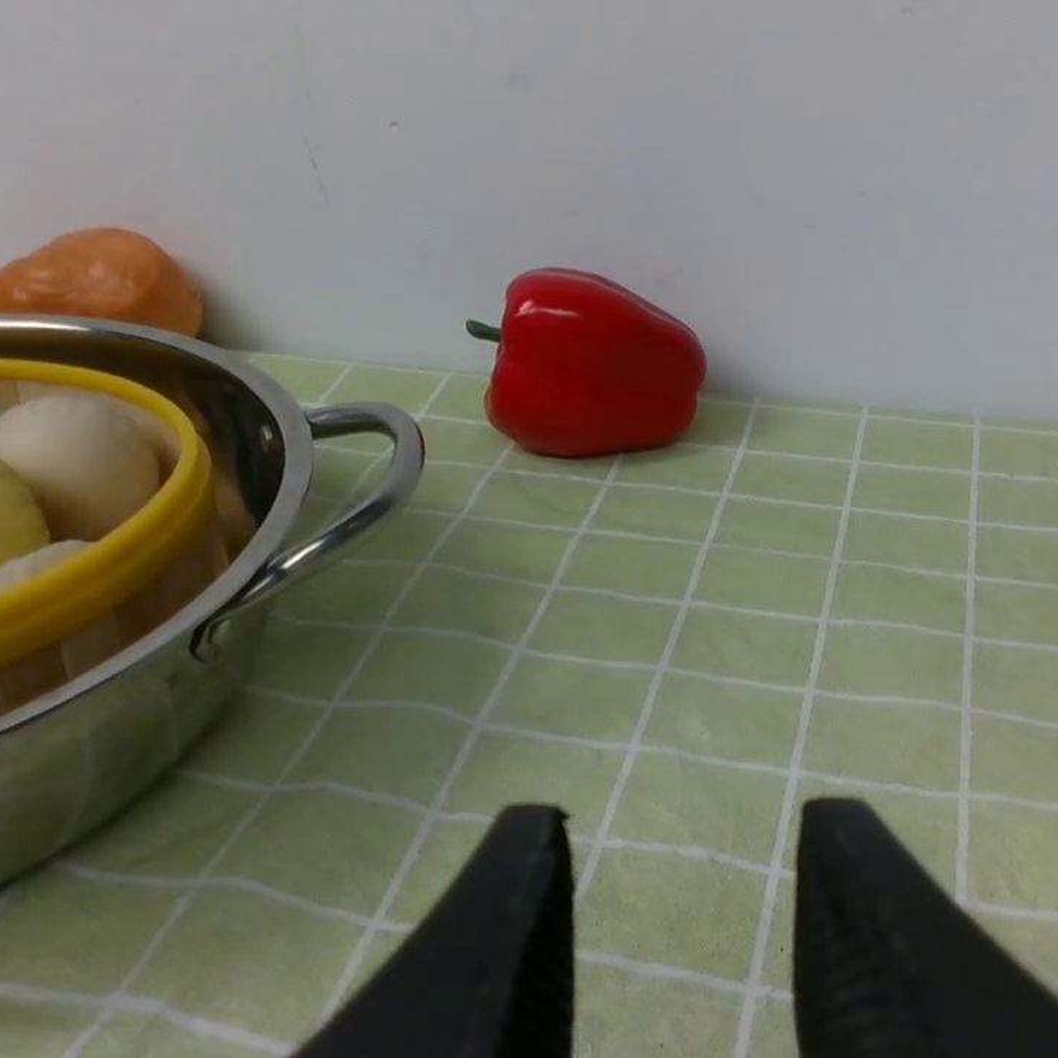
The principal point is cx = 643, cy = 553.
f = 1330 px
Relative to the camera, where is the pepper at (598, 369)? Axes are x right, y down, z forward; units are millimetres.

(-18, -73, 531)

